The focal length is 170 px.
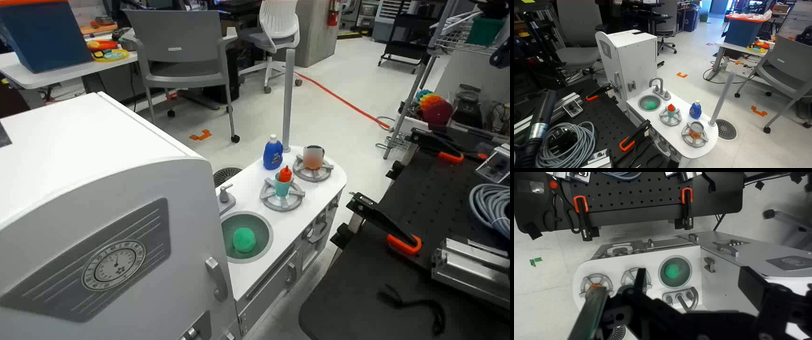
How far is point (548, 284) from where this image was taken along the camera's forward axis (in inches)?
44.24

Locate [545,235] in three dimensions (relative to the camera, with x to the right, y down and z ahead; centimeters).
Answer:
(-73.1, -13.2, 105.5)

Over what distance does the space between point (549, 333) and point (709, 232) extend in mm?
1299

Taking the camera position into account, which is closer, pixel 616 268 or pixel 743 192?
pixel 616 268

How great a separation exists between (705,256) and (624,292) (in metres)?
0.631

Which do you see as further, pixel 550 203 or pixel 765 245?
pixel 765 245

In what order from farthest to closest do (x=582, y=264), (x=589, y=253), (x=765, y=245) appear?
1. (x=589, y=253)
2. (x=582, y=264)
3. (x=765, y=245)

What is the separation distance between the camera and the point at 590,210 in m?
0.419

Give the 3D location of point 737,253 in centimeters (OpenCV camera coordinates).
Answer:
(23.7, -1.1, 54.6)

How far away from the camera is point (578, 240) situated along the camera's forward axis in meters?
1.100

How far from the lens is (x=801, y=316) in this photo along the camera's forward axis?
0.113 meters

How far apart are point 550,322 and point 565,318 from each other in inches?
4.00

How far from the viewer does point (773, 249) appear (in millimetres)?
579

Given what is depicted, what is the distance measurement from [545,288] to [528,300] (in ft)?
0.442

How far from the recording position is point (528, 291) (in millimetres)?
1111

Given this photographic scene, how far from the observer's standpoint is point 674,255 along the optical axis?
752 millimetres

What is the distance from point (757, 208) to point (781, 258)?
33.90 inches

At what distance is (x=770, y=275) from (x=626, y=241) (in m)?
0.915

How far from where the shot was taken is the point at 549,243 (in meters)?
1.071

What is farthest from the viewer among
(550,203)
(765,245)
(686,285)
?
(686,285)

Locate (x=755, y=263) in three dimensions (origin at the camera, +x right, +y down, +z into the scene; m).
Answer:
(0.255, 0.020, 0.476)

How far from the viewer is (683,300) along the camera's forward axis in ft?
2.400
